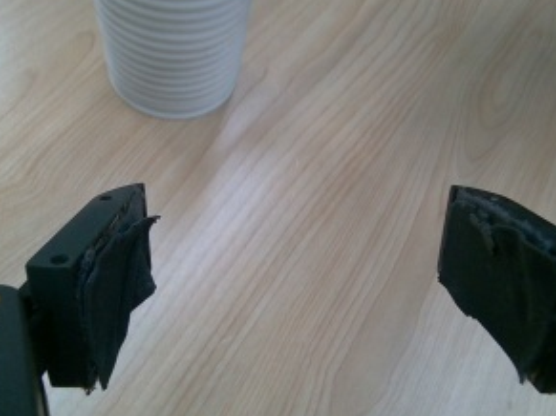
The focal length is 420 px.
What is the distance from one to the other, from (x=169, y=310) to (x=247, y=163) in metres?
0.08

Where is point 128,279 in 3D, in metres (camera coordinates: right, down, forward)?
(-0.031, 0.015, 0.084)

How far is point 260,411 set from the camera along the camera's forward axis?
16.5cm

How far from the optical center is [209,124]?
0.22 meters

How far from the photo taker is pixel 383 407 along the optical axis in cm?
17.7

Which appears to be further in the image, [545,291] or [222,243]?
[222,243]

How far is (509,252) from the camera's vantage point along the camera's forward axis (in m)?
0.08

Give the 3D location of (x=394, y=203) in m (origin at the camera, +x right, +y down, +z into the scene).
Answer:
(0.061, -0.003, 0.224)

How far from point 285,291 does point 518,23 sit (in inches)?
11.26

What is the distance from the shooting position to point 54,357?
6.9 cm

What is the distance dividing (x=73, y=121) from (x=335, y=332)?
0.17 metres

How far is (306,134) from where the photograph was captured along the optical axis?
0.23m

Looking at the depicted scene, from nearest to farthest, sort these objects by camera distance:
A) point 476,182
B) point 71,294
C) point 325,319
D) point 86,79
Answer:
1. point 71,294
2. point 325,319
3. point 86,79
4. point 476,182

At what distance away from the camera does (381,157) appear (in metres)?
0.24

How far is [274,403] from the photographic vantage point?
167mm

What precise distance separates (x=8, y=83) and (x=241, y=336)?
176mm

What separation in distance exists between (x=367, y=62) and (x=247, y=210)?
0.14 metres

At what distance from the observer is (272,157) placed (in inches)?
8.66

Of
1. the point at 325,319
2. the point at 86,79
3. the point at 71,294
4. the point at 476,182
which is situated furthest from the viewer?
the point at 476,182

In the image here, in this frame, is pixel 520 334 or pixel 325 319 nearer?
pixel 520 334

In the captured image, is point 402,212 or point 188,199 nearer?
point 188,199

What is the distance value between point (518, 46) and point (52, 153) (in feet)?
1.05

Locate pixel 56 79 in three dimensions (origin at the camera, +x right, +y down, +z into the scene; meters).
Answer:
(-0.119, -0.069, 0.213)
